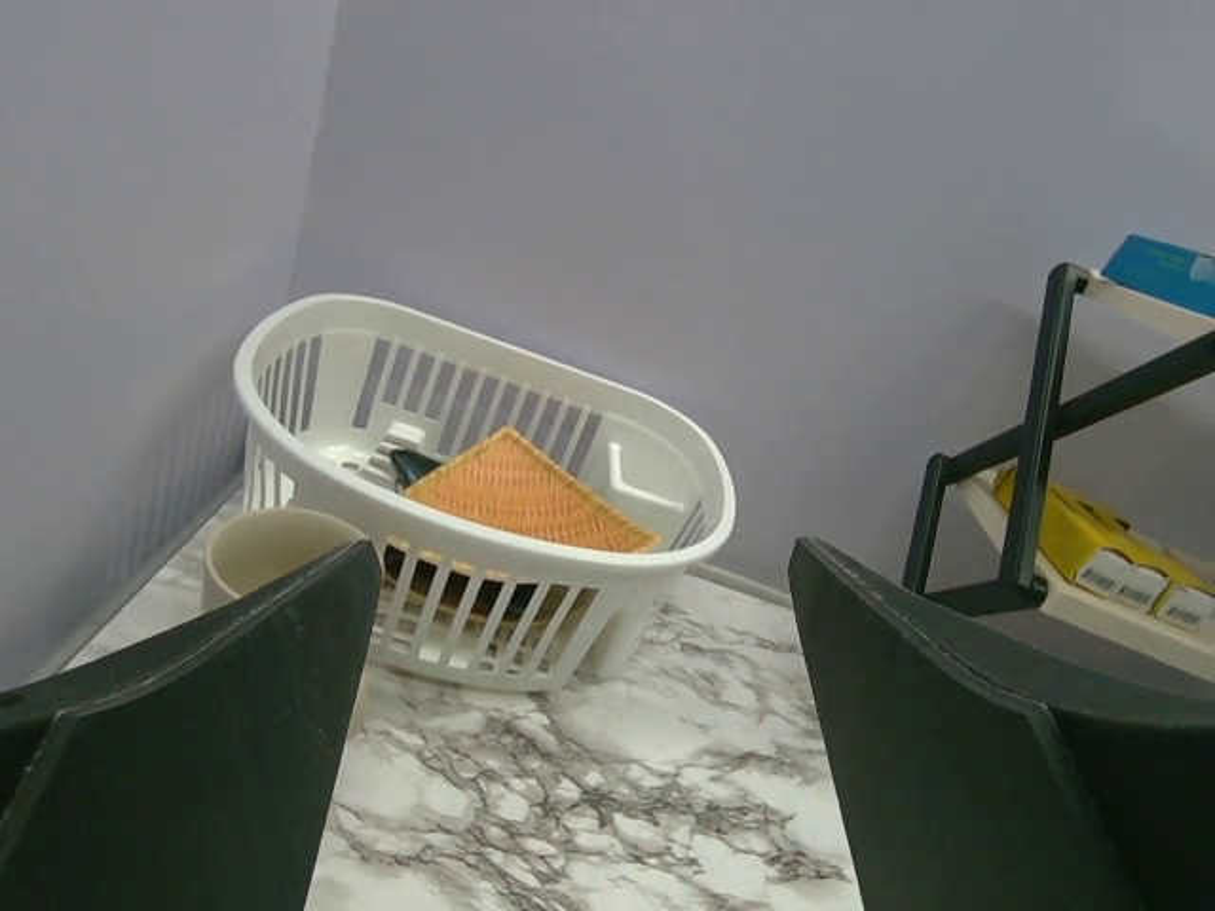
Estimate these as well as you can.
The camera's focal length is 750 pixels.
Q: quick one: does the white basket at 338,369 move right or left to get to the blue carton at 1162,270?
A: right
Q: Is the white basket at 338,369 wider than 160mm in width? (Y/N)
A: Y
